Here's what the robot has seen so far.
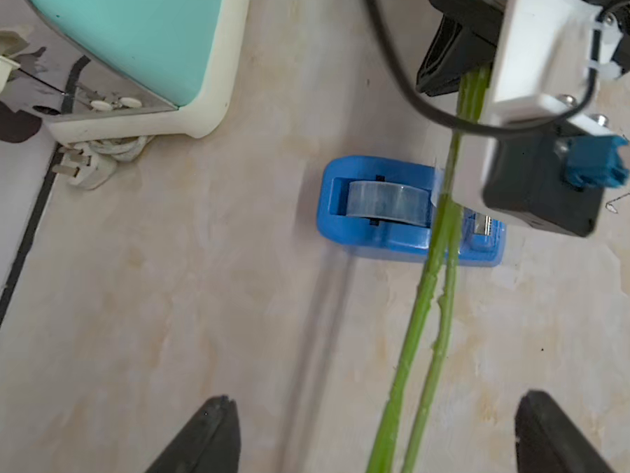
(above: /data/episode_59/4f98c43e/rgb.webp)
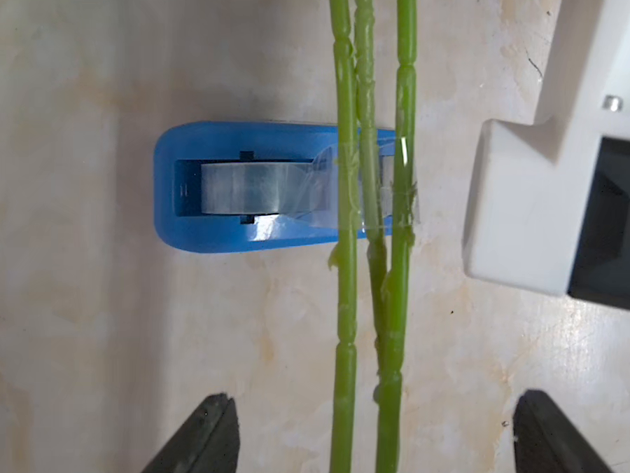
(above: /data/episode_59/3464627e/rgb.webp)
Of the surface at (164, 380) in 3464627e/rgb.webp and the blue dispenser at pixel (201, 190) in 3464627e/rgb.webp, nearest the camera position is the blue dispenser at pixel (201, 190) in 3464627e/rgb.webp.
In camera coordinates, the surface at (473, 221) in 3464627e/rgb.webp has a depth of 9.2 centimeters.
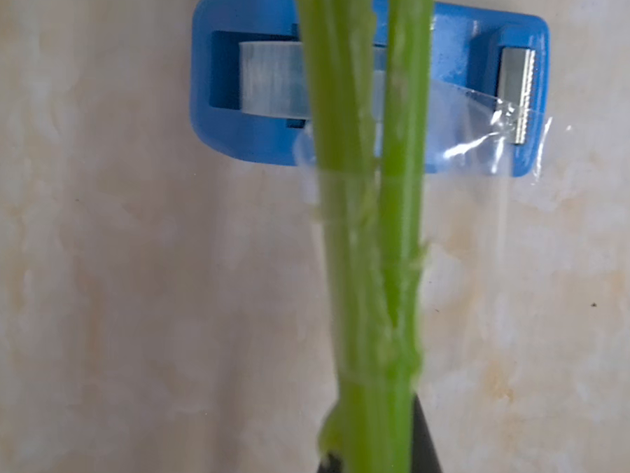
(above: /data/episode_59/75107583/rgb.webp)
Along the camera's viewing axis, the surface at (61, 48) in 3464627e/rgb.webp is 25.0 centimeters out.
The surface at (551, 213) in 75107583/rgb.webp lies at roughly 16.7 centimeters from the camera.
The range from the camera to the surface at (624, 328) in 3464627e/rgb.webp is 25.6 centimeters.
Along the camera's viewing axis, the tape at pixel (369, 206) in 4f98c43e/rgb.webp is 27.3 centimeters out.
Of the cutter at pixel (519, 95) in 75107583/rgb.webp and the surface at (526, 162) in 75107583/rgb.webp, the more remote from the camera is the surface at (526, 162) in 75107583/rgb.webp.
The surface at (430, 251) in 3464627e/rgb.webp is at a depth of 25.6 centimeters.
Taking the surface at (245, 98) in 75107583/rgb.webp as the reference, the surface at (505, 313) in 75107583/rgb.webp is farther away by 4.3 centimeters.
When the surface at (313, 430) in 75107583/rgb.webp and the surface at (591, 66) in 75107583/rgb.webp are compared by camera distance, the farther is the surface at (313, 430) in 75107583/rgb.webp.
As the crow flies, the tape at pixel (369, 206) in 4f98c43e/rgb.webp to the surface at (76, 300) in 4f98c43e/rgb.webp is 28.2 centimeters.
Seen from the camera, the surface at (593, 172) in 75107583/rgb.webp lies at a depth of 15.8 centimeters.
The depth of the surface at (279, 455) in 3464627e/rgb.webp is 27.6 centimeters.
